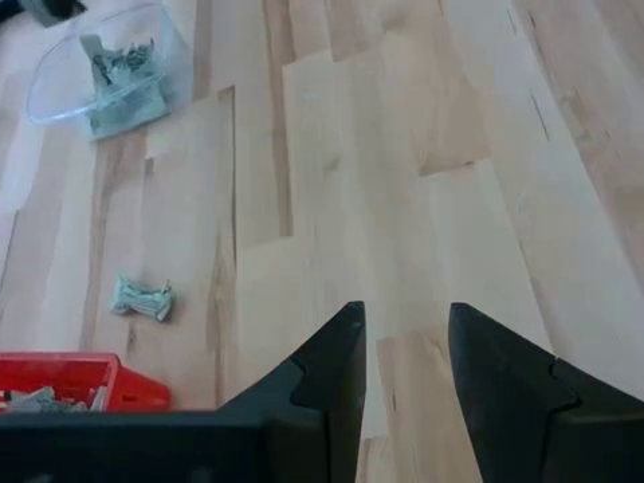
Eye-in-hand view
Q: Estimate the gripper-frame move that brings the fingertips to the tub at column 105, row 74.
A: Left: 9.6 inches, up: 2.7 inches, forward: 12.3 inches.
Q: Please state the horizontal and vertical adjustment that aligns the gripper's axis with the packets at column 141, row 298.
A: Left: 6.4 inches, down: 3.0 inches.
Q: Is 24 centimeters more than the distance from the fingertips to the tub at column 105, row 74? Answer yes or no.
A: No.
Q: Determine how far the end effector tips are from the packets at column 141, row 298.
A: 9.6 inches.
